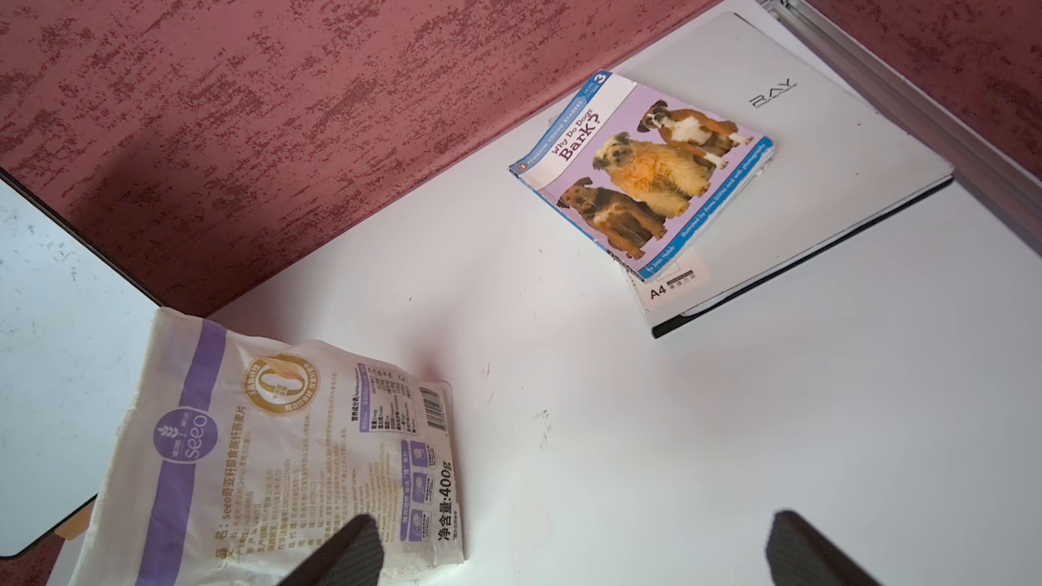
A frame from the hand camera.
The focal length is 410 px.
Held up as a printed transparency and seen from its reverse side, which side of the dog book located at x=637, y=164 would the white pouch be on, right or left?

Right

After a quarter turn clockwise of the image, which of the dog book or the white pouch lies closer to the left edge?

The white pouch

If the centre marker had to be moved to sit on the white pouch, should the marker go left or right?

Left

Would a stick that only spans the distance from the camera to the dog book be long enough to touch the white pouch from the camera?

Yes

